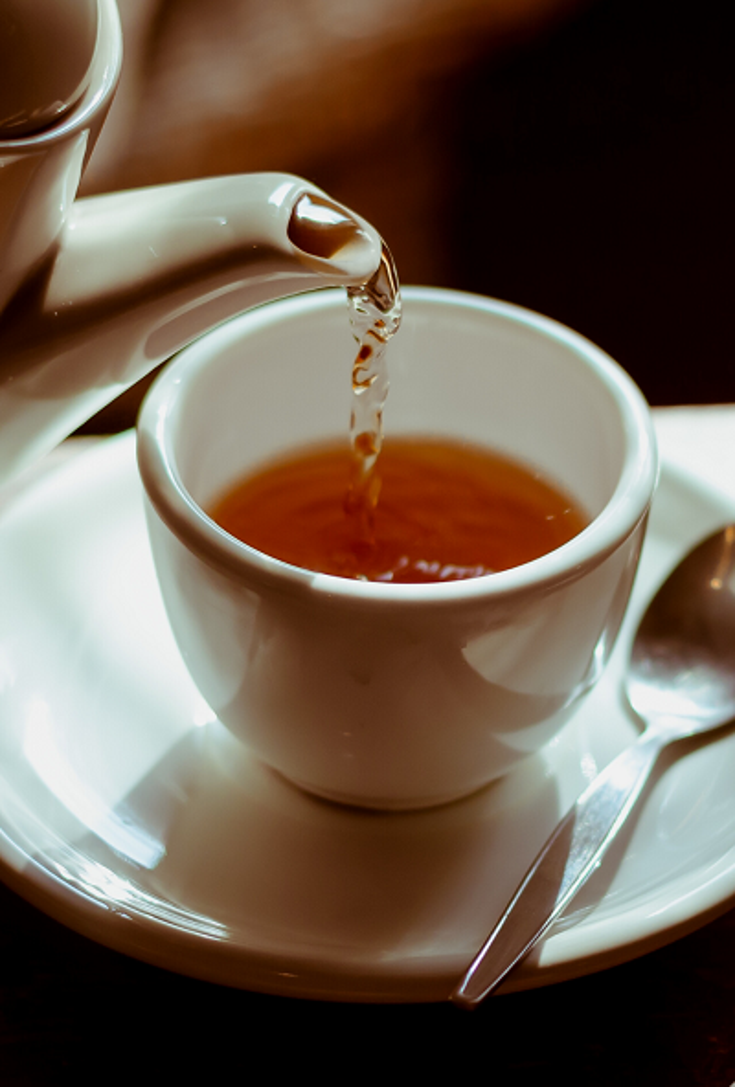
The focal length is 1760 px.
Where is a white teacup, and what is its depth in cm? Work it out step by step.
Location: (370, 638)
Edges: (359, 803), (429, 292)
Size in pixels = √((429 − 359)² + (803 − 292)²) = 516 px
True size ≈ 8.5 cm
Distance from the camera = focal length × true size ÷ size in pixels = 1760 × 8.5 ÷ 516 = 29.0 cm
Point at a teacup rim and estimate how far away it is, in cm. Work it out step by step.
Location: (384, 592)
Edges: (138, 463), (653, 485)
Size in pixels = √((653 − 138)² + (485 − 463)²) = 515 px
True size ≈ 8.3 cm
Distance from the camera = focal length × true size ÷ size in pixels = 1760 × 8.3 ÷ 515 = 28.4 cm
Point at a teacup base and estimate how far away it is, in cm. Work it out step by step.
Location: (384, 799)
Edges: (278, 775), (497, 779)
Size in pixels = √((497 − 278)² + (779 − 775)²) = 219 px
True size ≈ 3.7 cm
Distance from the camera = focal length × true size ÷ size in pixels = 1760 × 3.7 ÷ 219 = 29.7 cm
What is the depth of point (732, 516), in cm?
36.1
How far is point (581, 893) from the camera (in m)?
0.282
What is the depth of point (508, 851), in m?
0.294
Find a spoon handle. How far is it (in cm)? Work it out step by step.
Location: (561, 867)
Edges: (465, 1007), (656, 735)
Size in pixels = √((656 − 465)² + (1007 − 735)²) = 332 px
True size ≈ 5.4 cm
Distance from the camera = focal length × true size ÷ size in pixels = 1760 × 5.4 ÷ 332 = 28.6 cm
